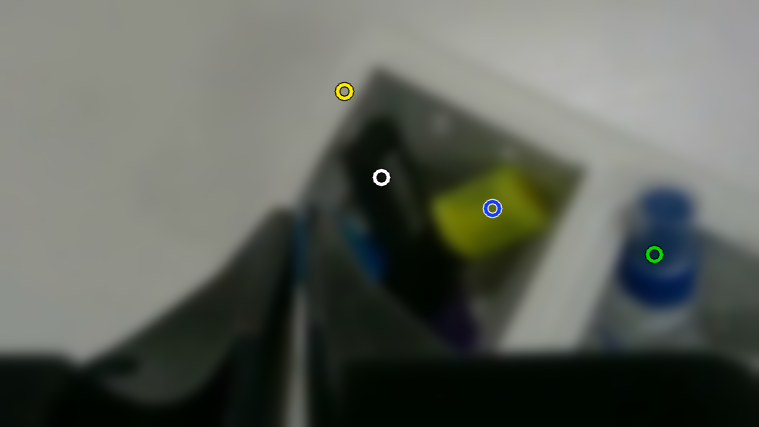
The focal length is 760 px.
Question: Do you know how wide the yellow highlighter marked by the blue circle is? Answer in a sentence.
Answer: The width of the yellow highlighter marked by the blue circle is 2.5 cm.

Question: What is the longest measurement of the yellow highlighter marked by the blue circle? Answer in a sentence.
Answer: Tip to tip, the yellow highlighter marked by the blue circle measures about 3.6 cm.

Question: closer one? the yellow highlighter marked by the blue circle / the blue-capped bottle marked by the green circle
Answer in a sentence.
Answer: Of the two, the yellow highlighter marked by the blue circle and the blue-capped bottle marked by the green circle, the one nearest the camera is the blue-capped bottle.

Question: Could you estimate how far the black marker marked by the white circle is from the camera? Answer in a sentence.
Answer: The depth of the black marker marked by the white circle is 23.5 cm.

